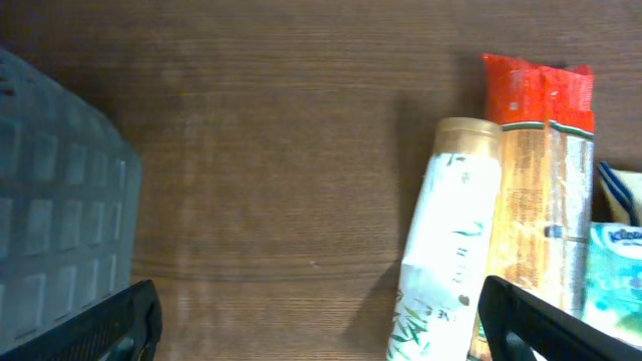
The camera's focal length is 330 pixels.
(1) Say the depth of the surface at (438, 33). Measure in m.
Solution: 0.293 meters
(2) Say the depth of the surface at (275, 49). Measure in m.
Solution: 0.293 meters
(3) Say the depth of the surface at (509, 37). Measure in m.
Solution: 0.292 meters
